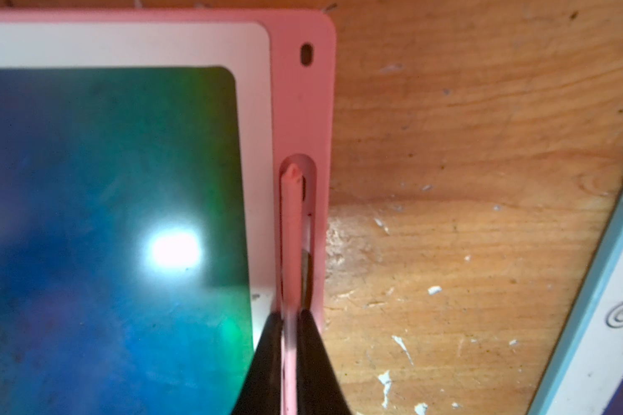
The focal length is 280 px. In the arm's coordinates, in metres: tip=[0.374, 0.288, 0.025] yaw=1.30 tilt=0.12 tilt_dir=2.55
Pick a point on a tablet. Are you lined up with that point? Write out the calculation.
Tablet: at (302, 96)
Spot straight below the gripper: (293, 310)
Gap right in the image ≈ 0.002 m
Gap up in the image ≈ 0.073 m
Image right, in the arm's axes = (cos(yaw), sin(yaw)) = (cos(1.30), sin(1.30)) = (0.267, 0.964)
Image up, in the arm's axes = (-sin(yaw), cos(yaw)) = (-0.964, 0.267)
Move = gap right × image right + gap up × image up = 0.002 × (0.267, 0.964) + 0.073 × (-0.964, 0.267) = (-0.070, 0.021) m
New position = tip + move = (0.374, 0.288) + (-0.070, 0.021) = (0.304, 0.309) m
Distance to move = √((-0.070)² + 0.021²) = 0.073 m
Lined up (within 0.02 m)? 0.073 ≥ 0.02, so no
